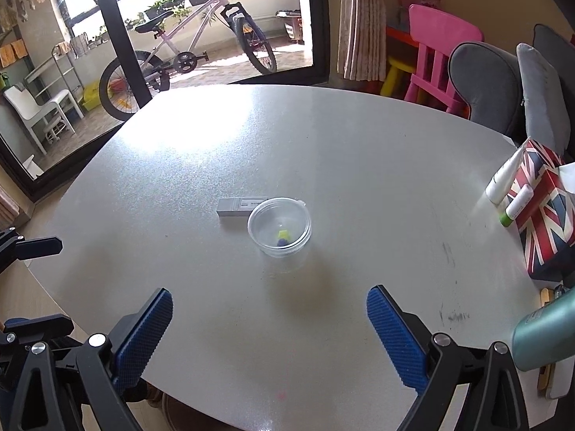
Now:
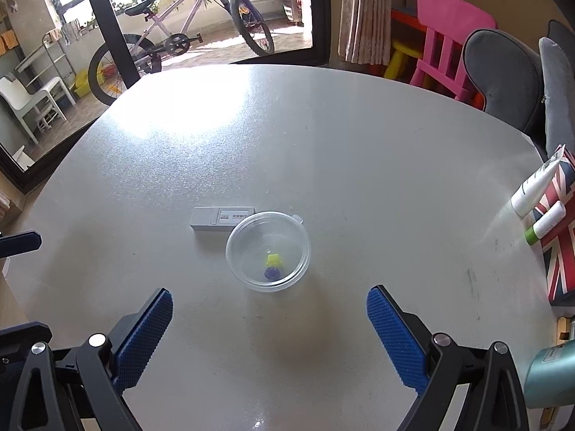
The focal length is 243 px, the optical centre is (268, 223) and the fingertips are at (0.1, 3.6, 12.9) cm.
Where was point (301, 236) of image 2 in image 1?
[304, 214]
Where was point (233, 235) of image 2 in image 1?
[253, 214]
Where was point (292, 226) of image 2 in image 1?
[298, 207]
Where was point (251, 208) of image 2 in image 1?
[265, 198]
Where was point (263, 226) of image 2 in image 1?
[275, 209]
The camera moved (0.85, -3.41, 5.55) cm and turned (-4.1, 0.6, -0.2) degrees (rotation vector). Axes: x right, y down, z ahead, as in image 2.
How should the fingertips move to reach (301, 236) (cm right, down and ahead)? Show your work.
In image 1: (304, 214)
Lens distortion: small
With the camera's turn undone = (304, 214) rotated by (4.1, -0.6, 0.2) degrees = (302, 197)
Disparity in y = 197 − 236 = -39 px
Pixels from centre = 197 − 223 = -26 px
Depth = (focal length × move down − pixels from centre × move ahead) ÷ disparity = (243 × (-3.41) − (-26) × 5.55) ÷ (-39) = (-828.63 − (-144.3)) ÷ (-39) = -684.33 ÷ (-39) = 17.5 cm
Right of the camera = (x − centre x) × depth ÷ focal length = (301 − 268) × 17.5 ÷ 243 = 2.4 cm
Down from the camera = (y − centre y) × depth ÷ focal length = (236 − 223) × 17.5 ÷ 243 = 0.9 cm
From the fingertips = (right, down, depth) − fingertips = (2.4, 0.9, 17.5) − (0.1, 3.6, 12.9) = (2.3, -2.7, 4.6) cm
Is that point where the fingertips would close? no
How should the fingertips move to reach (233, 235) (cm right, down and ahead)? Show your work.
In image 1: (253, 214)
Lens distortion: small
With the camera's turn undone = (253, 214) rotated by (4.1, -0.6, 0.2) degrees = (250, 196)
Disparity in y = 196 − 235 = -39 px
Pixels from centre = 196 − 223 = -27 px
Depth = (focal length × move down − pixels from centre × move ahead) ÷ disparity = (243 × (-3.41) − (-27) × 5.55) ÷ (-39) = (-828.63 − (-149.85)) ÷ (-39) = -678.78 ÷ (-39) = 17.4 cm
Right of the camera = (x − centre x) × depth ÷ focal length = (233 − 268) × 17.4 ÷ 243 = -2.5 cm
Down from the camera = (y − centre y) × depth ÷ focal length = (235 − 223) × 17.4 ÷ 243 = 0.9 cm
From the fingertips = (right, down, depth) − fingertips = (-2.5, 0.9, 17.4) − (0.1, 3.6, 12.9) = (-2.6, -2.7, 4.5) cm
Is that point where the fingertips would close? no
